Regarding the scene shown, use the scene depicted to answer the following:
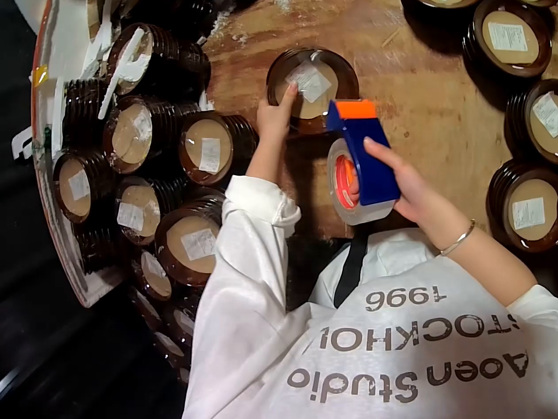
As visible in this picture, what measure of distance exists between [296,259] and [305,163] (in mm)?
212

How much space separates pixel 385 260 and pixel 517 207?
0.26 metres

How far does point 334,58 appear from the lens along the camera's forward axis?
37.7 centimetres

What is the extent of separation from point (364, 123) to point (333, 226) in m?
0.31

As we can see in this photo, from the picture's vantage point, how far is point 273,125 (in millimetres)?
383

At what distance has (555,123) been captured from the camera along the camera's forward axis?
25.5 cm

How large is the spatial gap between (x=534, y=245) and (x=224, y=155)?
1.933ft

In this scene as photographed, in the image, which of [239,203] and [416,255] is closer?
[239,203]

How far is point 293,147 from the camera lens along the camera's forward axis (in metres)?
0.57

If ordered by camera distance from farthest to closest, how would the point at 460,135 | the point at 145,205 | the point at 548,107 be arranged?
the point at 145,205
the point at 460,135
the point at 548,107

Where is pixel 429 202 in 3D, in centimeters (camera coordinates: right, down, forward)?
(17.4, -0.9, 28.2)

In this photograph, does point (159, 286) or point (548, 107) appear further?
point (159, 286)

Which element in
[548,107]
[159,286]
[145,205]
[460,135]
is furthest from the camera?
[159,286]

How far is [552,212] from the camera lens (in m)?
0.29

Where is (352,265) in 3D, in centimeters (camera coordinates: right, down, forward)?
(12.0, 9.2, 43.0)

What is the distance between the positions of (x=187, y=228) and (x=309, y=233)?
0.27 metres

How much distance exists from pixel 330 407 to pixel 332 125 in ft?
1.06

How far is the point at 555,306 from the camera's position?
170mm

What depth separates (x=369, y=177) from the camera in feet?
1.00

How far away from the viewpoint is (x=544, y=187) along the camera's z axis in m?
0.29

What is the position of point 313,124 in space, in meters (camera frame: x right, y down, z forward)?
(0.055, -0.146, 0.447)

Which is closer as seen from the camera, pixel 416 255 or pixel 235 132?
pixel 416 255

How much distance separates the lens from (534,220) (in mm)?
316
